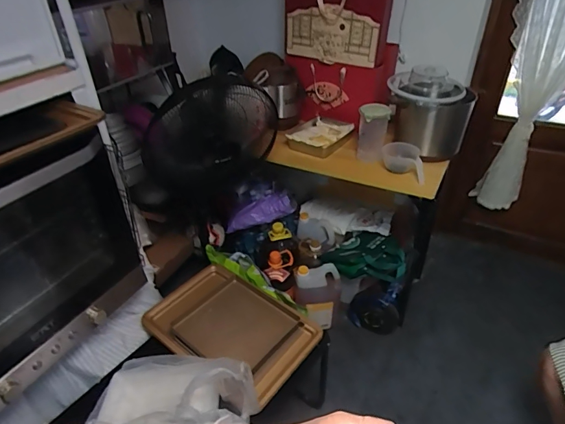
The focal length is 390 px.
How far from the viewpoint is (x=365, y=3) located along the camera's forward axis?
53.47 inches

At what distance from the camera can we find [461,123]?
1.388 m

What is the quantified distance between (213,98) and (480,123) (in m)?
1.341

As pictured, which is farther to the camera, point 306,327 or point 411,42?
point 411,42

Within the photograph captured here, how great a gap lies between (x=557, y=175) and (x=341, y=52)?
125.0 centimetres

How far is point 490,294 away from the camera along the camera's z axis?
2.060 m

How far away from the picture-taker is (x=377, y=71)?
4.856 feet

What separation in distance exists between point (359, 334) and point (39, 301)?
1.270 metres

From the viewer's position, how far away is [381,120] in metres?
1.364

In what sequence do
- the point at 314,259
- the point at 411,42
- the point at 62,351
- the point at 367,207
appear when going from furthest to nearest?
the point at 367,207
the point at 314,259
the point at 411,42
the point at 62,351

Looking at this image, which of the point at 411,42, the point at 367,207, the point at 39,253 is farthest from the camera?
the point at 367,207

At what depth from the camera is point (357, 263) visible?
1.637 metres

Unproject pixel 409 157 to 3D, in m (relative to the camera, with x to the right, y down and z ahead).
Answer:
(0.425, -0.184, 1.346)

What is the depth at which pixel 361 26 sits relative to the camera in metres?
1.401

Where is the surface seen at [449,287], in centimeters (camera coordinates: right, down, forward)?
(84.5, 38.4, 205.0)

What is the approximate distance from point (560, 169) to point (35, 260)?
2.225 meters

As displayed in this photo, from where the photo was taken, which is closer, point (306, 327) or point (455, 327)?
point (306, 327)

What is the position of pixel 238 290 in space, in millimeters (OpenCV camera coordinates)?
(-148, 260, 1292)

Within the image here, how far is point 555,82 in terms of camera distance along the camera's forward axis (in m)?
1.674

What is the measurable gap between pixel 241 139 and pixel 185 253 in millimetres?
750

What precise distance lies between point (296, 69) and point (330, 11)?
25.0 centimetres

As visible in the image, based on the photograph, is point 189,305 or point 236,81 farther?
point 189,305

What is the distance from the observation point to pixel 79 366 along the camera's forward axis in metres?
1.096
